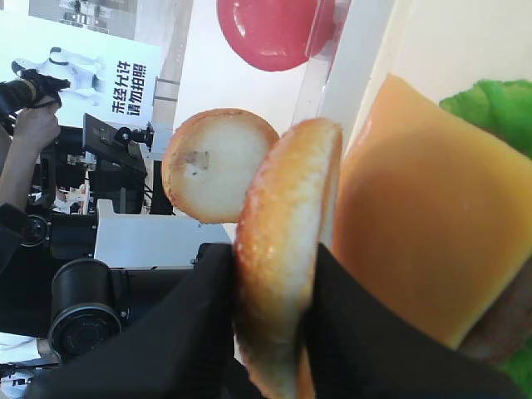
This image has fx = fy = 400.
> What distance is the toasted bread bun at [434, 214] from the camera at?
0.139 meters
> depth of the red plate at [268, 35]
0.268 meters
